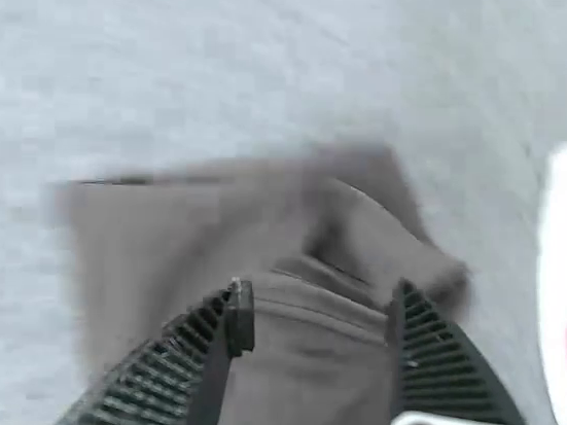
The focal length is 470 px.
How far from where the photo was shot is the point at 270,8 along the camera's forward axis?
23.5cm

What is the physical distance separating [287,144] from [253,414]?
13.2cm

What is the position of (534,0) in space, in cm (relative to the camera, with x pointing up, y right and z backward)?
(11.7, 13.9, -26.4)

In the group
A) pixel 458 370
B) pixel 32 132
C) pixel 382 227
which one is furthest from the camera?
pixel 382 227

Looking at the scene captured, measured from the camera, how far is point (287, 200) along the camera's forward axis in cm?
23.7

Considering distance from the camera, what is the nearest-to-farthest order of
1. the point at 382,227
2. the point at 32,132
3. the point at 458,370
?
1. the point at 458,370
2. the point at 32,132
3. the point at 382,227

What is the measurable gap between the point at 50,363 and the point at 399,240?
0.180 m

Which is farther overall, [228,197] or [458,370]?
[228,197]

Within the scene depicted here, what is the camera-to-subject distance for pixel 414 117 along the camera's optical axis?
0.251 m

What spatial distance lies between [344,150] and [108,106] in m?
0.117

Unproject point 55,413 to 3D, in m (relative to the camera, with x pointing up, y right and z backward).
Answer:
(-0.093, -0.106, -0.216)

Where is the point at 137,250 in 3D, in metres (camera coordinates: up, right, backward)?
(-0.018, -0.070, -0.223)

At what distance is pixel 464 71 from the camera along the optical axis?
0.256 metres

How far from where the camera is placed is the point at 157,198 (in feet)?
0.738

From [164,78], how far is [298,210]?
9.2 cm

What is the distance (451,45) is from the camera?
0.254m

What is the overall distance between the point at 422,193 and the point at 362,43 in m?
0.084

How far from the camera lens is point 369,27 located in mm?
246

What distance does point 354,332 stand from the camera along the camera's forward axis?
0.240 metres

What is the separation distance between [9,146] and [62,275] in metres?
0.063

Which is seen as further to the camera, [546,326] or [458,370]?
[546,326]

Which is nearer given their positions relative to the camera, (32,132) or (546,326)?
(32,132)

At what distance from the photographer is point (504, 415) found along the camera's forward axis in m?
0.081
